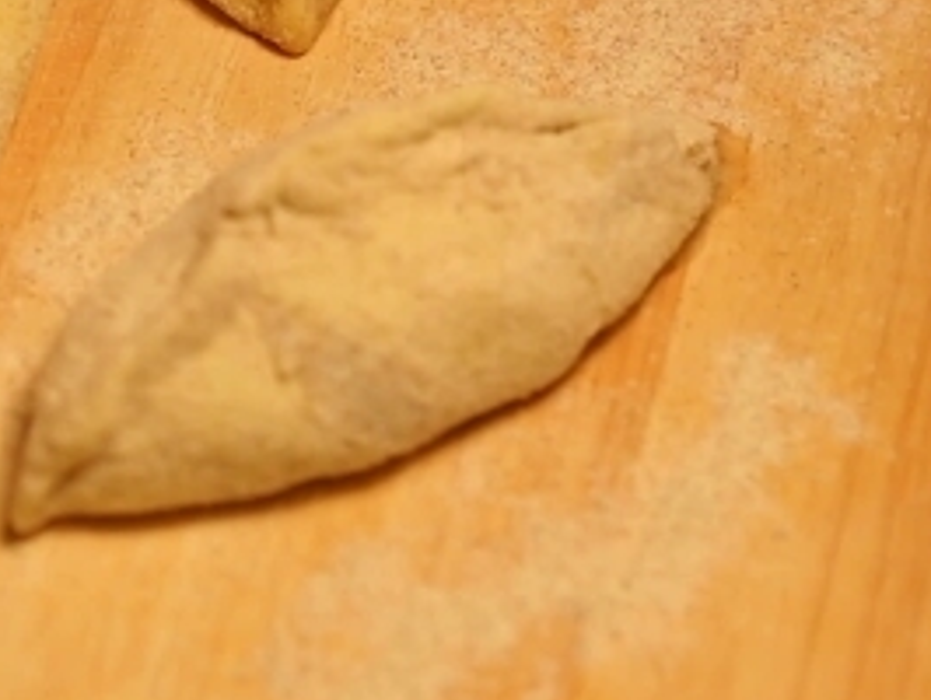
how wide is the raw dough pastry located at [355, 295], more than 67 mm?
No
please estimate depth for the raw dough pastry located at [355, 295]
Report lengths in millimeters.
Around 547 mm
